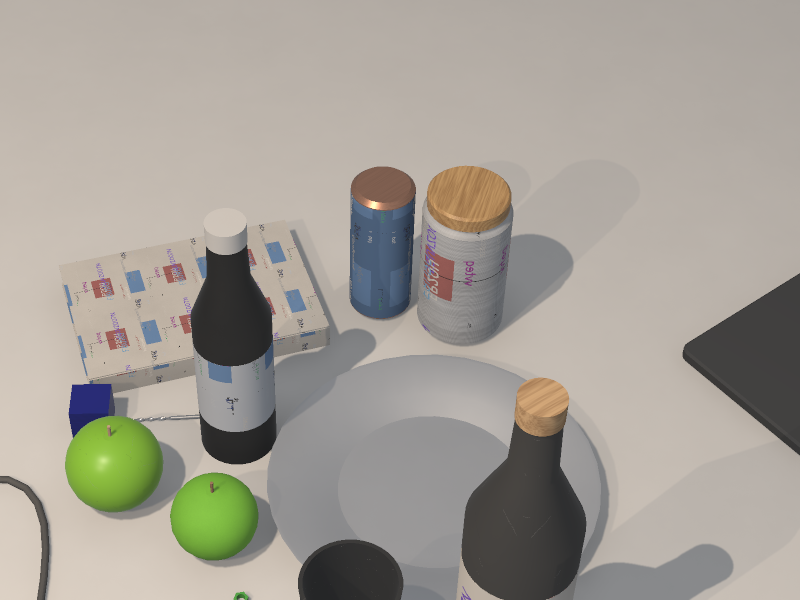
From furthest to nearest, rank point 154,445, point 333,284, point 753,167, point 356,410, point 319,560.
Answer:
1. point 753,167
2. point 333,284
3. point 356,410
4. point 154,445
5. point 319,560

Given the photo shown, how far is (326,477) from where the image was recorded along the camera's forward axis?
1.226m

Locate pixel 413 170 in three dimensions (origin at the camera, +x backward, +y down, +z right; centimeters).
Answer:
(-149.7, -12.3, 1.3)

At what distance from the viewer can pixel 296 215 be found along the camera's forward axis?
1.447 m

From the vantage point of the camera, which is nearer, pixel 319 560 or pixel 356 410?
pixel 319 560

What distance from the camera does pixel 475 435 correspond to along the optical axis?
4.146 ft

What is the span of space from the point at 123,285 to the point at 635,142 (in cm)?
52.3

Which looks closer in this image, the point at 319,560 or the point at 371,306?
the point at 319,560

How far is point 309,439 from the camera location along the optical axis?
1244 mm

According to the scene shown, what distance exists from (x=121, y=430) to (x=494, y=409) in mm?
302

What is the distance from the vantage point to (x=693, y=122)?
1561 millimetres

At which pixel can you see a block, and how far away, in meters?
[89,404], 1.239 meters

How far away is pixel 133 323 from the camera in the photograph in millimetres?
1314

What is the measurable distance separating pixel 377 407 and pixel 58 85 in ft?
1.744

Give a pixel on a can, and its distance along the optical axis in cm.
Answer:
(381, 241), 128.7 cm

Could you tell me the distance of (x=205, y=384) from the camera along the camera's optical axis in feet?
3.887

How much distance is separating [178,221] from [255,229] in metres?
0.083

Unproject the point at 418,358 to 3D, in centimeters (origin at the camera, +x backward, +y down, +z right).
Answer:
(-130.1, 4.8, 1.5)

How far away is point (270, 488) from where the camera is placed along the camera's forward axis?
120.2cm
